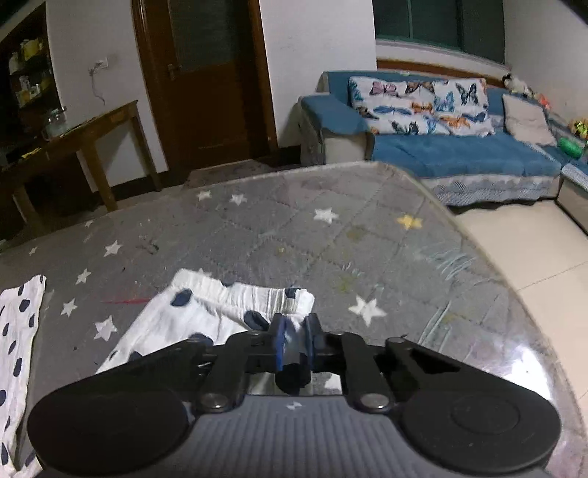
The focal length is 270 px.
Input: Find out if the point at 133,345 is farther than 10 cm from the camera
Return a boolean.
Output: true
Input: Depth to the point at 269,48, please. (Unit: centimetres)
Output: 142.4
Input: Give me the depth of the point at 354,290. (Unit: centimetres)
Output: 19.0
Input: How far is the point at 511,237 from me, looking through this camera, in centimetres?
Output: 114.2
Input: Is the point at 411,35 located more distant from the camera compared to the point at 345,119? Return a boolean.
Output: true
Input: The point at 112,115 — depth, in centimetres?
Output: 118.2
